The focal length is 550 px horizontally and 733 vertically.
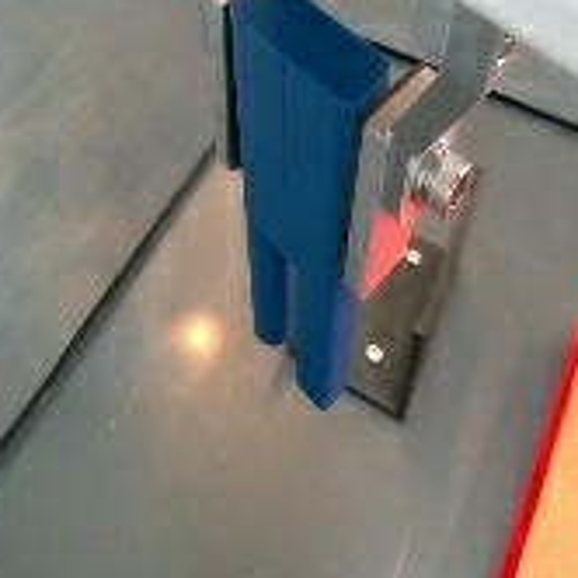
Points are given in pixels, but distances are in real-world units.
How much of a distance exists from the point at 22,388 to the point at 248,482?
160mm

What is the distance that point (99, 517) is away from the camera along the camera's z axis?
0.33 meters

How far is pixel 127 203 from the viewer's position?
42.6cm

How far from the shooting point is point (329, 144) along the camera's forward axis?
0.376 feet

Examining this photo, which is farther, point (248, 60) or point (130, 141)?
point (130, 141)

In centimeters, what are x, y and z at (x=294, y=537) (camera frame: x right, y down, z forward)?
(0.3, 11.3, 32.7)

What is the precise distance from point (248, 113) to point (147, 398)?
27.1 cm

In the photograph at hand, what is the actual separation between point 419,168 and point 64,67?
1.227 feet

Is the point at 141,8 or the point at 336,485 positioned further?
the point at 141,8

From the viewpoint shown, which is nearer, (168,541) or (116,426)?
(168,541)

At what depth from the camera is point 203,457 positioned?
1.153 ft

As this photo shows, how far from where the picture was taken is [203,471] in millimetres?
347

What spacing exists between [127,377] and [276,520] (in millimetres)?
132

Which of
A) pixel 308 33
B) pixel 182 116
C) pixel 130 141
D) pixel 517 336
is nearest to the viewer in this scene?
pixel 308 33

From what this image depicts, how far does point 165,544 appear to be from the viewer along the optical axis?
32.4 cm

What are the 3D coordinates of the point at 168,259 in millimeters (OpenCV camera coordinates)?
(-96, -18, 433)

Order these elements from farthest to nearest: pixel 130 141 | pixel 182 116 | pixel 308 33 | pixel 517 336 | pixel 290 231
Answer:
pixel 182 116, pixel 130 141, pixel 517 336, pixel 290 231, pixel 308 33

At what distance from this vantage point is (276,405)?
0.37 m

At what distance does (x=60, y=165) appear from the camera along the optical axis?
1.301ft

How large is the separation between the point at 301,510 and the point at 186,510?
0.07 meters

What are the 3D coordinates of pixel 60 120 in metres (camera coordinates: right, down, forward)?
(-0.170, -0.094, 0.402)

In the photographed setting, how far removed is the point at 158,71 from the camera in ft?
1.52

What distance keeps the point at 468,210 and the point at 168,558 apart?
0.26 m
